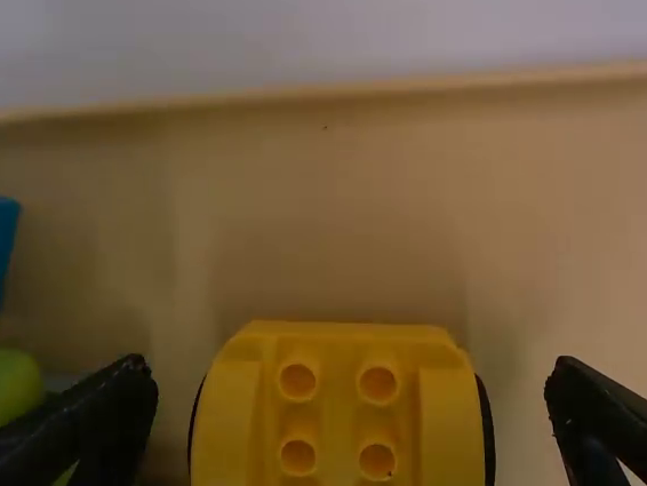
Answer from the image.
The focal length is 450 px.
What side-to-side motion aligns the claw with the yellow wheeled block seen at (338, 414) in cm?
Left: 0.2 centimetres
